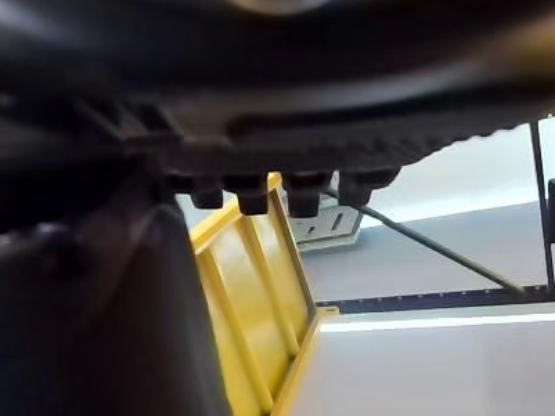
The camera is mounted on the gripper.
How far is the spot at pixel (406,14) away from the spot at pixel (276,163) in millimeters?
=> Approximately 28 millimeters.
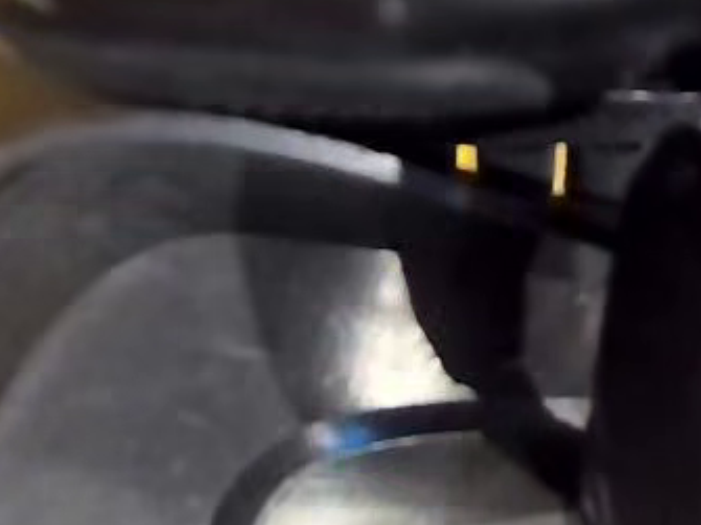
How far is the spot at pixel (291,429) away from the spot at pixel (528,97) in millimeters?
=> Approximately 75 millimeters.
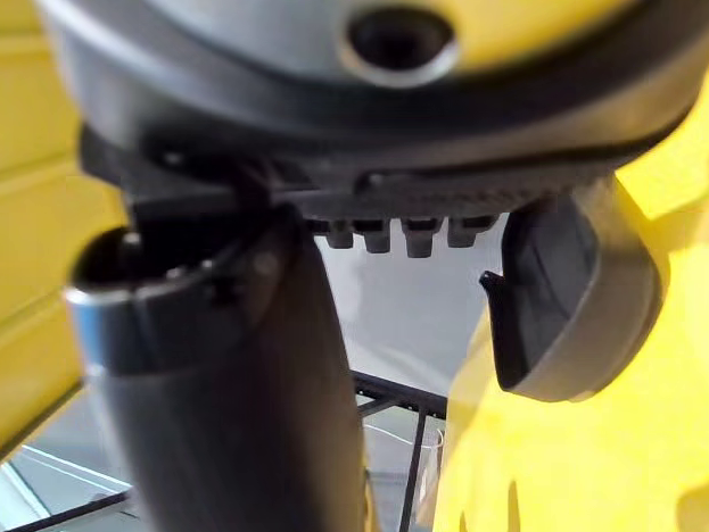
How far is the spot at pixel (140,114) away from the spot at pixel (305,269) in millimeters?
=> Approximately 34 millimeters.
